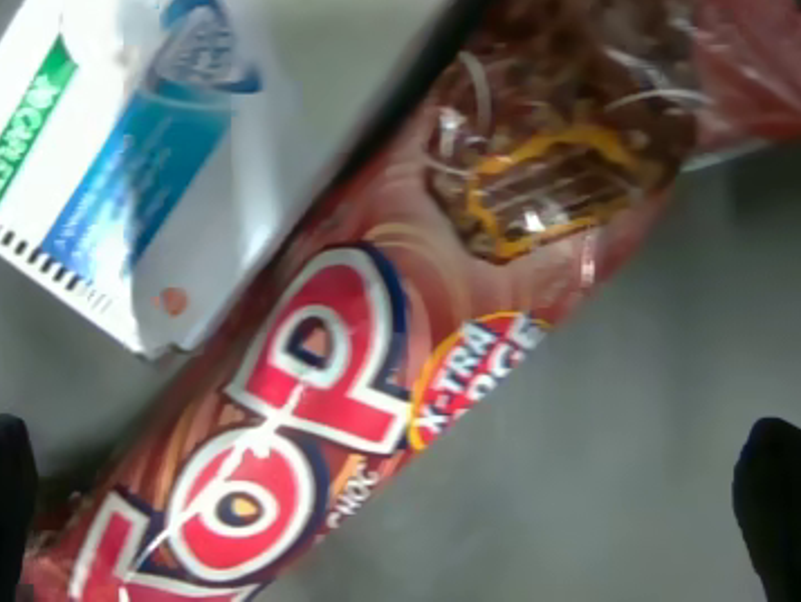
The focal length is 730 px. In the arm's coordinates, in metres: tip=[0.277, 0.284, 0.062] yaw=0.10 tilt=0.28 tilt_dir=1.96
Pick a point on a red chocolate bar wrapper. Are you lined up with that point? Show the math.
Red chocolate bar wrapper: at (530, 221)
Spot straight below the gripper: (384, 387)
Offset right in the picture ~ 0.022 m
Offset up in the picture ~ 0.027 m
Picture right, in the arm's axes = (cos(yaw), sin(yaw)) = (cos(0.10), sin(0.10)) = (0.995, 0.100)
Picture up, in the arm's axes = (-sin(yaw), cos(yaw)) = (-0.100, 0.995)
Move = offset right * picture right + offset up * picture up = 0.022 * (0.995, 0.100) + 0.027 * (-0.100, 0.995) = (0.019, 0.029) m
Target = tip + move = (0.277, 0.284) + (0.019, 0.029) = (0.296, 0.313) m
Distance to move = sqrt(0.019**2 + 0.029**2) = 0.035 m
Lined up (within 0.02 m)? 0.035 >= 0.02, so no
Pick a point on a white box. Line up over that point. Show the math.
White box: at (238, 19)
Spot straight below the gripper: (384, 387)
Offset right in the picture ~ -0.023 m
Offset up in the picture ~ 0.057 m
Picture right, in the arm's axes = (cos(yaw), sin(yaw)) = (cos(0.10), sin(0.10)) = (0.995, 0.100)
Picture up, in the arm's axes = (-sin(yaw), cos(yaw)) = (-0.100, 0.995)
Move = offset right * picture right + offset up * picture up = -0.023 * (0.995, 0.100) + 0.057 * (-0.100, 0.995) = (-0.029, 0.054) m
Target = tip + move = (0.277, 0.284) + (-0.029, 0.054) = (0.248, 0.338) m
Distance to move = sqrt((-0.029)**2 + 0.054**2) = 0.061 m
Lined up to begin with (within 0.02 m)? 0.061 >= 0.02, so no
